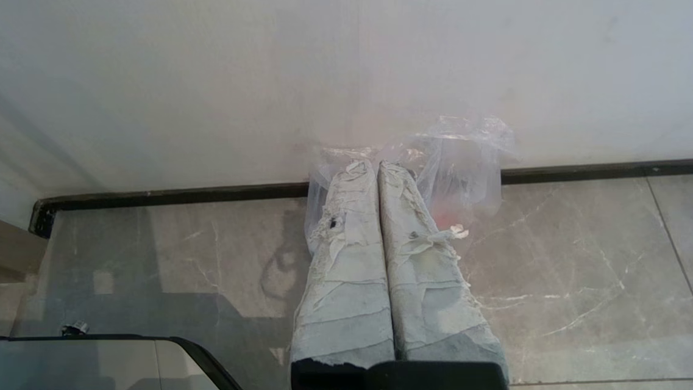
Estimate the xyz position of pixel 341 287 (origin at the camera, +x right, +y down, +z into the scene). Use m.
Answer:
(-0.005, 0.072, 0.309)

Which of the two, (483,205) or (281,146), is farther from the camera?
(483,205)

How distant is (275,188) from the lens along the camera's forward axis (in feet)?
2.60

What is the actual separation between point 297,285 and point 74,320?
0.42 meters

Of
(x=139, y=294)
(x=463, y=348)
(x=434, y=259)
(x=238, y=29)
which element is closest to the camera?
(x=463, y=348)

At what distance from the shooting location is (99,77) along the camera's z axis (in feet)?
1.59

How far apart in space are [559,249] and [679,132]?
0.915 feet

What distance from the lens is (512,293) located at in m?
0.69

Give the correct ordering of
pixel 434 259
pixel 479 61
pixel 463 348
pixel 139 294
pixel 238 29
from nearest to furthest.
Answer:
pixel 463 348, pixel 434 259, pixel 238 29, pixel 479 61, pixel 139 294

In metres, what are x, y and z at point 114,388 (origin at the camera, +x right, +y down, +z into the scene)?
(-0.262, 0.218, 0.436)

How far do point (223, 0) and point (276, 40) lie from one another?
7.1 centimetres

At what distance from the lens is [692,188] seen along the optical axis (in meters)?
0.76

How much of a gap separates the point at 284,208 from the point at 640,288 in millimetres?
654

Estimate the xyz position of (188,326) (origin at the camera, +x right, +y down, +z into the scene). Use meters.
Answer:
(-0.281, 0.234, 0.695)

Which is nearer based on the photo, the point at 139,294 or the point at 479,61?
the point at 479,61

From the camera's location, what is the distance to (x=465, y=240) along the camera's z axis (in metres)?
0.75

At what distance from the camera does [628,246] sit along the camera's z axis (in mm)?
714

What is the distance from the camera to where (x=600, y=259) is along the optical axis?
0.71 m

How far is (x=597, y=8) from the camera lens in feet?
1.42

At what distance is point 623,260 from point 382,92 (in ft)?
1.77

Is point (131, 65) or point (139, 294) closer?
point (131, 65)

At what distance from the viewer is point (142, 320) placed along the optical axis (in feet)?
2.31

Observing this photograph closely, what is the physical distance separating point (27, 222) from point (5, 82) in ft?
1.25
